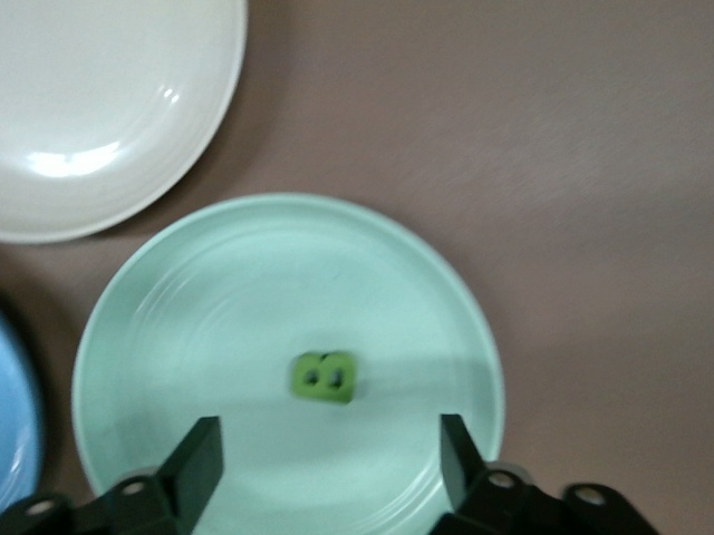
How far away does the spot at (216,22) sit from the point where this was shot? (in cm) 20.0 cm.
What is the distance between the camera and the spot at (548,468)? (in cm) That's 23.1 cm.
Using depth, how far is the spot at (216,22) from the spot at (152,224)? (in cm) 10.3 cm or so.
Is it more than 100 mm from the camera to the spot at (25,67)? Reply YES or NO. YES
